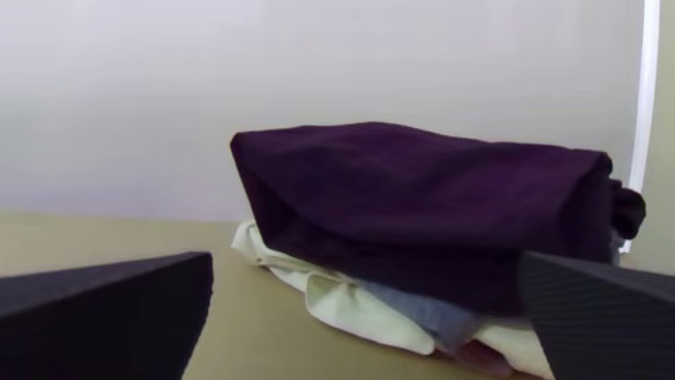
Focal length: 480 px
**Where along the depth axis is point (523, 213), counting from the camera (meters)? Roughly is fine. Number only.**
0.24

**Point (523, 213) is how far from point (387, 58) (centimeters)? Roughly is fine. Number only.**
42

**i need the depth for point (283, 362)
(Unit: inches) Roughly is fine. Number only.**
12

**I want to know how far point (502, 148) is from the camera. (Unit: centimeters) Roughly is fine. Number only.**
32

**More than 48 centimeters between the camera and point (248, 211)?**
yes

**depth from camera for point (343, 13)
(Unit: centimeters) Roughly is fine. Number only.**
59

